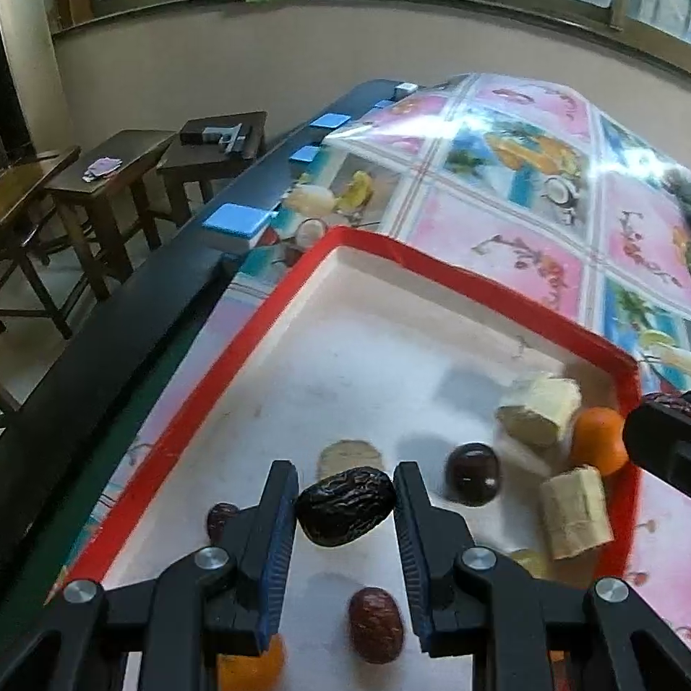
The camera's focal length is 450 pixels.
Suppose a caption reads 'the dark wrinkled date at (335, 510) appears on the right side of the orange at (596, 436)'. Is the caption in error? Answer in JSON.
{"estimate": "yes"}
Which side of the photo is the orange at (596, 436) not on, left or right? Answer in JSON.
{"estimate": "left"}
